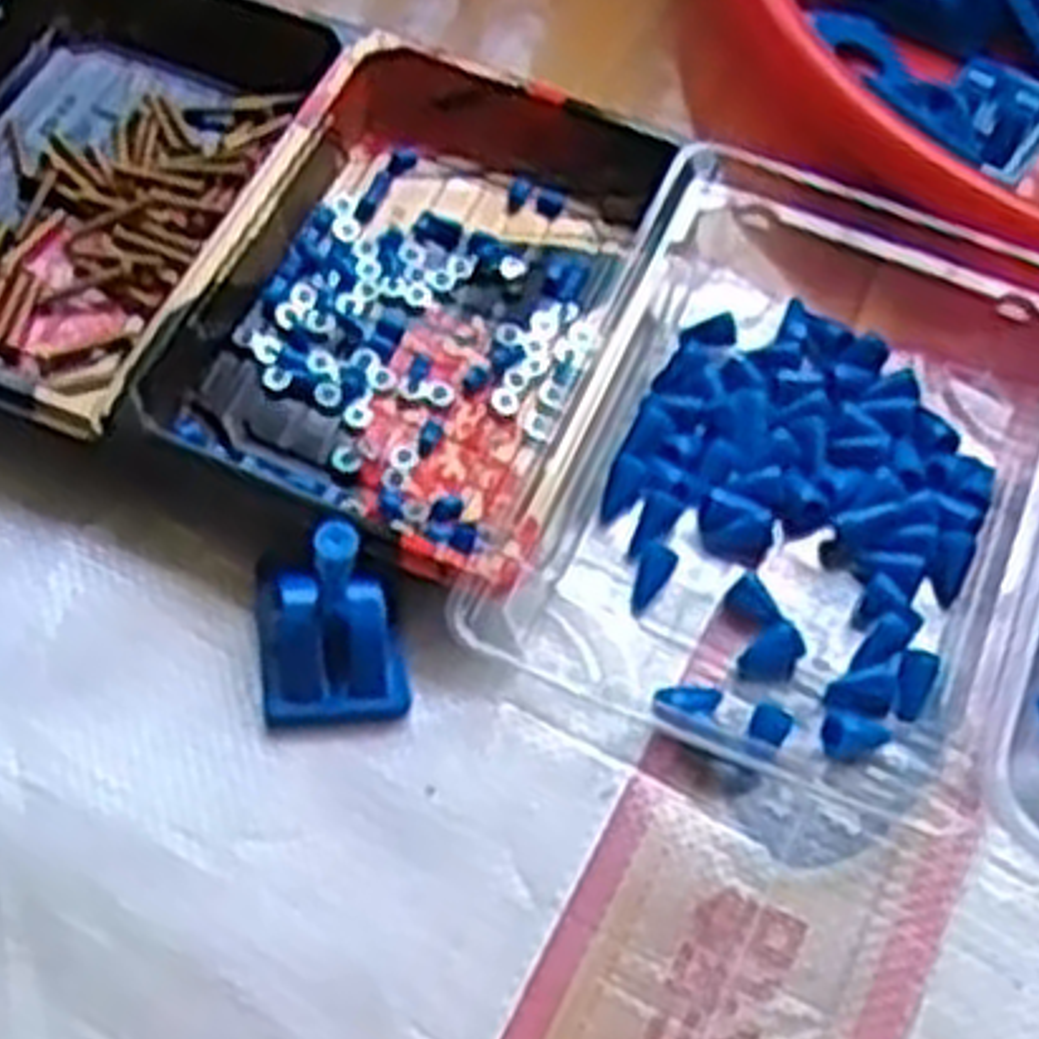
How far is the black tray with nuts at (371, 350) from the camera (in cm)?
47.3
